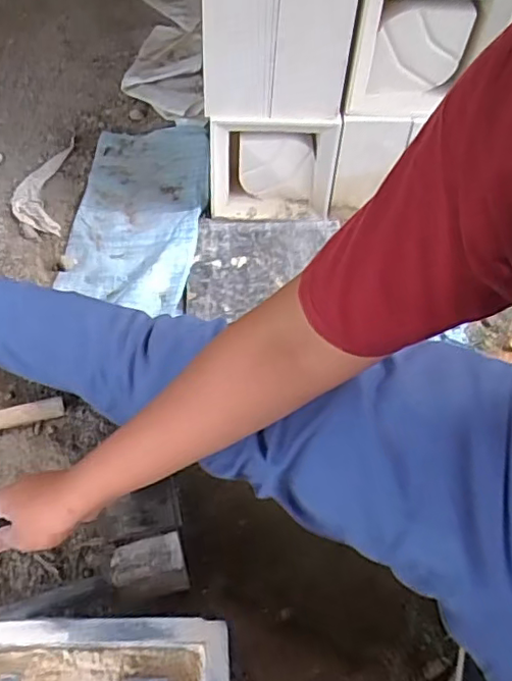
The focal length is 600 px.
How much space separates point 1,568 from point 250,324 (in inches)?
17.70

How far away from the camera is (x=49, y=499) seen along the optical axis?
563 millimetres

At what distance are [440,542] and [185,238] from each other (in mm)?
648

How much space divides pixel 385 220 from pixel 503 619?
301mm

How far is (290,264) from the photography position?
1.01 meters

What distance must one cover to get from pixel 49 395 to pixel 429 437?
544 mm

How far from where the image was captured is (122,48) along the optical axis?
1.55 m

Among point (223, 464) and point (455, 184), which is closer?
point (455, 184)

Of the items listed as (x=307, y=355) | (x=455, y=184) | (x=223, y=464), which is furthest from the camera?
(x=223, y=464)

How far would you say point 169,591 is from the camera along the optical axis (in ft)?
2.24

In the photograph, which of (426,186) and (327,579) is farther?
(327,579)

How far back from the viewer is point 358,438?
560mm

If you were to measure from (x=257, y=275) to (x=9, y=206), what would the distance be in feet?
1.62

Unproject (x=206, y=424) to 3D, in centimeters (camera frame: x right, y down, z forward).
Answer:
(-4.3, 6.9, 51.8)

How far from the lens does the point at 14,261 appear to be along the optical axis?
1004 mm

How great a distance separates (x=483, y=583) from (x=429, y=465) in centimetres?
9.2

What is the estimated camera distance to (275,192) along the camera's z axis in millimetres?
1057

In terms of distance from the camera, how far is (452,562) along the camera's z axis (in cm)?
50.2

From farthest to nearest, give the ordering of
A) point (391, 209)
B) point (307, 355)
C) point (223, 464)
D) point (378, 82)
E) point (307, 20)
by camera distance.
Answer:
point (378, 82), point (307, 20), point (223, 464), point (307, 355), point (391, 209)

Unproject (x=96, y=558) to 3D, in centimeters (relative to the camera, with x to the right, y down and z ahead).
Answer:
(-18.6, 24.9, 71.7)

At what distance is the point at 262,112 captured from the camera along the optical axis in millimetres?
925

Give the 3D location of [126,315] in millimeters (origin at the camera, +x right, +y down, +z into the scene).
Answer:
(-159, -32, 732)

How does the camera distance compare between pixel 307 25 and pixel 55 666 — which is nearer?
pixel 55 666
